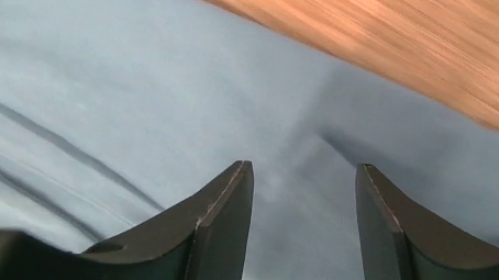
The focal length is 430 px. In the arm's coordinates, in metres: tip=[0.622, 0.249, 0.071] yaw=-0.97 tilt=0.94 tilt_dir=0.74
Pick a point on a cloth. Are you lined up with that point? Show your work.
Cloth: pixel (122, 101)
Spot straight below the gripper: (320, 167)
Gap right in the picture ≈ -0.099 m
Gap up in the picture ≈ 0.030 m
Picture right, in the arm's axes = (cos(yaw), sin(yaw)) = (cos(-0.97), sin(-0.97)) = (0.565, -0.825)
Picture up, in the arm's axes = (-sin(yaw), cos(yaw)) = (0.825, 0.565)
Move = gap right × picture right + gap up × picture up = -0.099 × (0.565, -0.825) + 0.030 × (0.825, 0.565) = (-0.031, 0.099) m
New position = tip + move = (0.622, 0.249) + (-0.031, 0.099) = (0.591, 0.348) m
Length of the move = √((-0.031)² + 0.099²) = 0.104 m
Lined up (within 0.02 m)? 0.104 ≥ 0.02, so no
